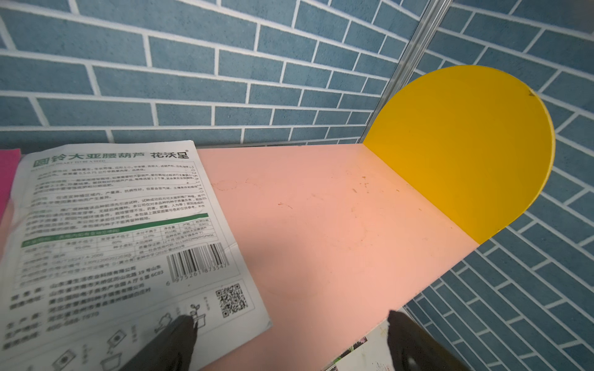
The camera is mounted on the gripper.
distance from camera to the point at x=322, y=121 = 21.0 inches
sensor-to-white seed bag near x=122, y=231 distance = 5.2 inches
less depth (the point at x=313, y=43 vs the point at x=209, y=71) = the point at x=209, y=71
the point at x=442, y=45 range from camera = 19.2 inches
